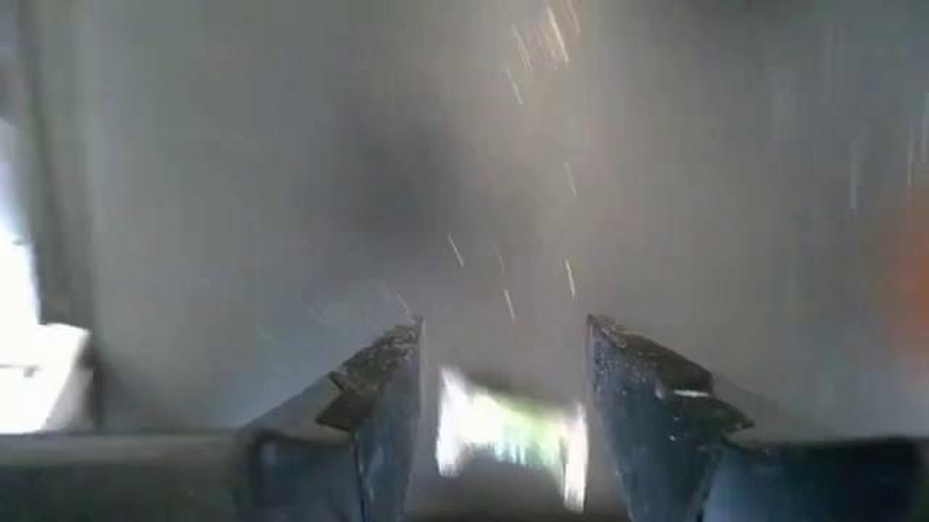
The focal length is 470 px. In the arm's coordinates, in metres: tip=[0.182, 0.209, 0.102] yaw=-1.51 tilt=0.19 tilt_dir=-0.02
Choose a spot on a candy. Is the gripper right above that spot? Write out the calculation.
Candy: pixel (507, 427)
Spot straight below the gripper: (481, 260)
Offset right in the image ≈ 0.013 m
Offset up in the image ≈ -0.083 m
Image right, in the arm's axes = (cos(yaw), sin(yaw)) = (cos(-1.51), sin(-1.51)) = (0.061, -0.998)
Image up, in the arm's axes = (-sin(yaw), cos(yaw)) = (0.998, 0.061)
Move = offset right × image right + offset up × image up = 0.013 × (0.061, -0.998) + (-0.083) × (0.998, 0.061) = (-0.082, -0.018) m
New position = tip + move = (0.182, 0.209) + (-0.082, -0.018) = (0.100, 0.191) m
Length of the move = √((-0.082)² + (-0.018)²) = 0.084 m
Lined up (within 0.02 m)? 0.084 ≥ 0.02, so no
